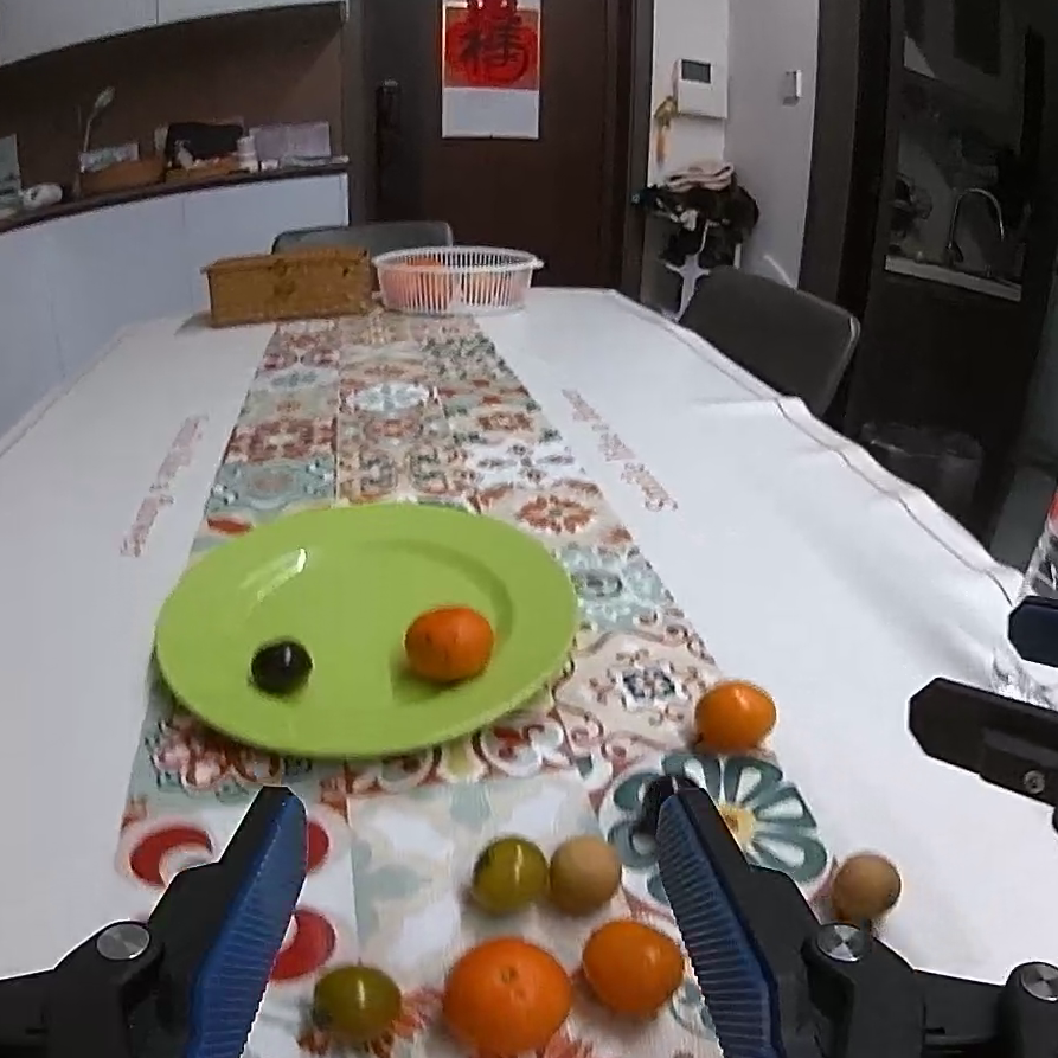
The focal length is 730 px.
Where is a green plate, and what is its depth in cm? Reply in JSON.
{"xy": [372, 570], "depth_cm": 42.2}
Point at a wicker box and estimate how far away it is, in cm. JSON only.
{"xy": [286, 282], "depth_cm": 98.9}
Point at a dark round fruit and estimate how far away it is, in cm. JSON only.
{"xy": [280, 667], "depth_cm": 32.4}
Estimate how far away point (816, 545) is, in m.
0.473
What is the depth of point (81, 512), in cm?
50.8
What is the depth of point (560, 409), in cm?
67.5
